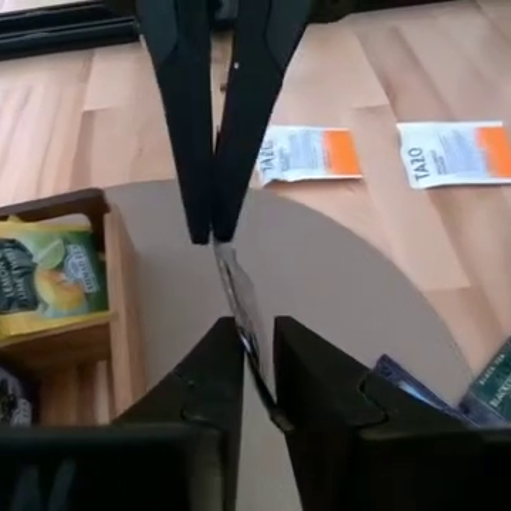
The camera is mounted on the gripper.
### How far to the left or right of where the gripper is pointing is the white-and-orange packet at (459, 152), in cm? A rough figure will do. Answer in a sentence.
The horizontal offset in the image from the tool tip to the white-and-orange packet at (459, 152) is 17 centimeters to the right.

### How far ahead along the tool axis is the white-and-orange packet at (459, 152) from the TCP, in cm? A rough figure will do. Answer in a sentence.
The forward offset of the white-and-orange packet at (459, 152) from the gripper's fingertips along the tool axis is 26 centimeters.

